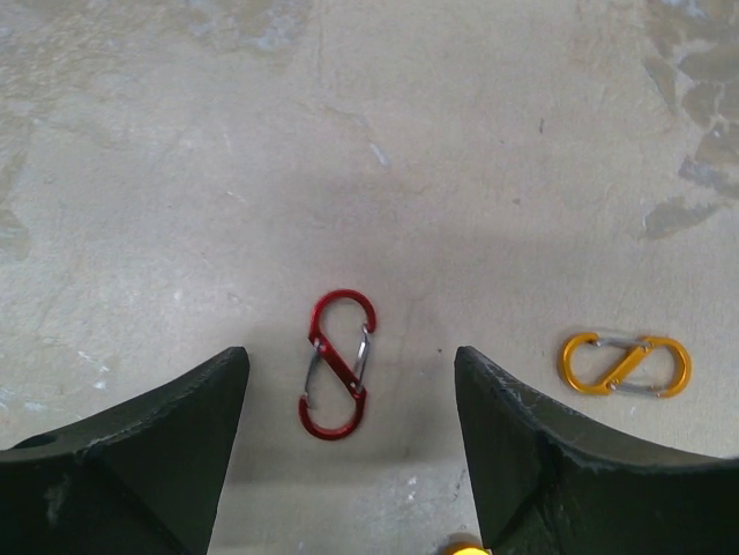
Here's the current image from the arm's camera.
Prompt: Starting at the red S-clip seen at <338, 364> and applying the offset to the orange clip seen at <625, 364> twice, on which side of the orange clip seen at <625, 364> do you land, right or left?
Response: right

Prompt: One statement says the orange clip seen at <625, 364> is right of the image centre; another says it is left. Which should be accepted, the second or the first?
Response: the first

